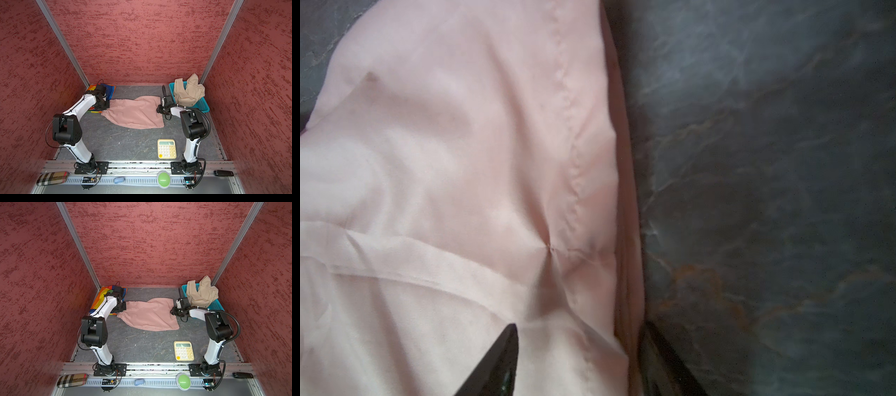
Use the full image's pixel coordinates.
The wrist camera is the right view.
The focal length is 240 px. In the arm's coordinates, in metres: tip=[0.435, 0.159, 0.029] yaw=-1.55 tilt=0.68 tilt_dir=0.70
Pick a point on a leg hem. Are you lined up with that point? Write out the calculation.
Leg hem: pixel (611, 183)
Spot straight below the gripper: (580, 331)
Offset right in the picture ≈ 0.015 m
Offset up in the picture ≈ 0.059 m
Picture right, in the arm's axes = (cos(yaw), sin(yaw)) = (cos(-1.55), sin(-1.55)) = (0.021, -1.000)
Picture up, in the arm's axes = (-sin(yaw), cos(yaw)) = (1.000, 0.021)
Move = offset right × picture right + offset up × picture up = 0.015 × (0.021, -1.000) + 0.059 × (1.000, 0.021) = (0.059, -0.014) m
Target = tip + move = (0.435, 0.159) + (0.059, -0.014) = (0.494, 0.145) m
Distance to move = √(0.059² + (-0.014)²) = 0.061 m
Lined up (within 0.02 m)? 0.061 ≥ 0.02, so no
